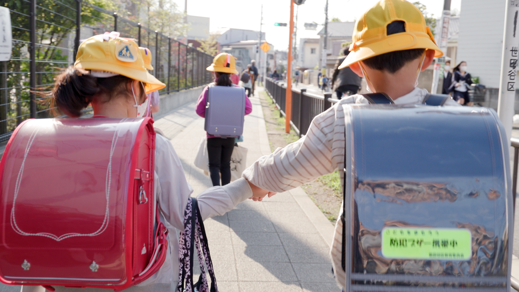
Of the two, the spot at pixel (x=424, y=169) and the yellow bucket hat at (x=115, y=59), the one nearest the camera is the spot at pixel (x=424, y=169).
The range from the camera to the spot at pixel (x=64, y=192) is 1.50 m.
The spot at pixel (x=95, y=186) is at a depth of 1.50 m.
